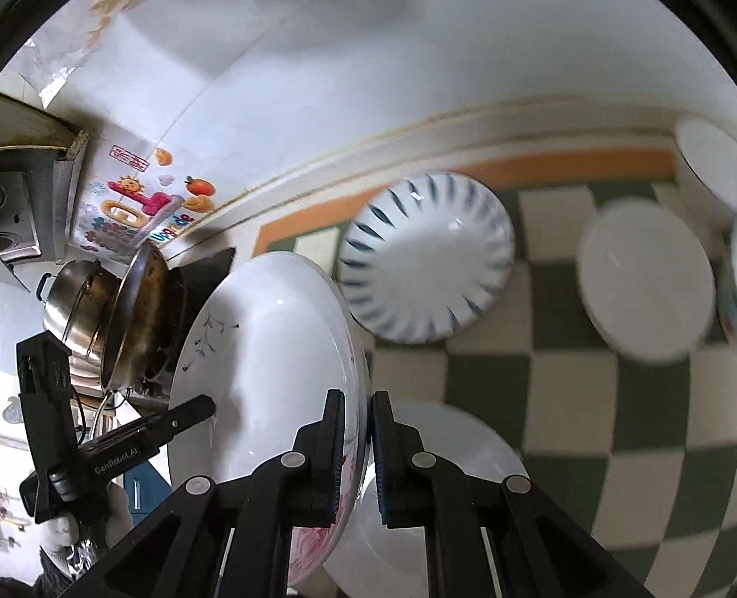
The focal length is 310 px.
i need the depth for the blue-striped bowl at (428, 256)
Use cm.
29.7 cm.
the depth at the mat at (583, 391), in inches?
7.2 in.
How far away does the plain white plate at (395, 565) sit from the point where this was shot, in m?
0.187 m.
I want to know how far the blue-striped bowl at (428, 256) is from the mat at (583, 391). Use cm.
18.8 cm.
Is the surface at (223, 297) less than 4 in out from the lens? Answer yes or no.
No.
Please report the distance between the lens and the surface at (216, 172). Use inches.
16.8 in.
